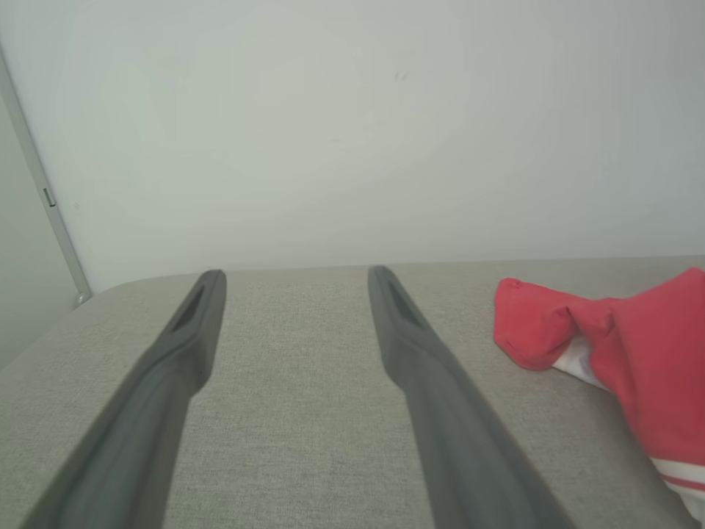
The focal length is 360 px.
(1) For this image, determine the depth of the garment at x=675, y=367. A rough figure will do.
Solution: 9 inches
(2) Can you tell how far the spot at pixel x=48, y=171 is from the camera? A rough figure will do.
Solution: 24 inches
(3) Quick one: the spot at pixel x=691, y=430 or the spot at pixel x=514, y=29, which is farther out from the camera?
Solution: the spot at pixel x=514, y=29
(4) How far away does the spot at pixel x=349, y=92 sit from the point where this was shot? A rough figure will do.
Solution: 23 inches
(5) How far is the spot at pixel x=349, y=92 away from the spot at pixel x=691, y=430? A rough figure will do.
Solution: 22 inches
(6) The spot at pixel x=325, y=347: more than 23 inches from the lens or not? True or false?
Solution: false
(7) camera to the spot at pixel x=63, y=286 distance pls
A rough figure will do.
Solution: 26 inches
